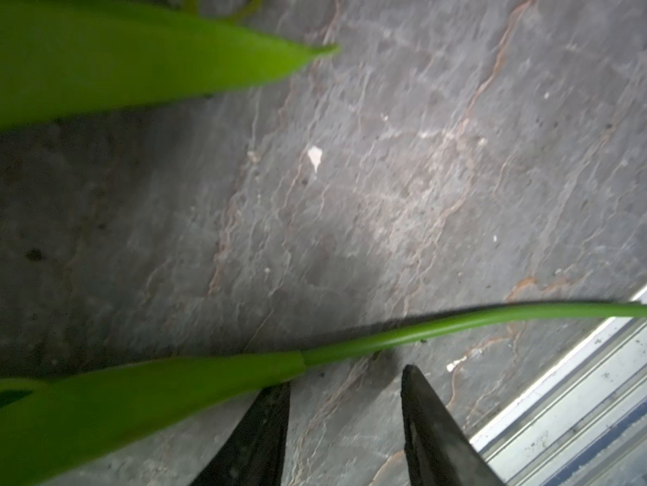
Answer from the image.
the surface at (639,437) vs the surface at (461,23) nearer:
The surface at (461,23)
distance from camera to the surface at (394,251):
88 mm
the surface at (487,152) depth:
80 mm
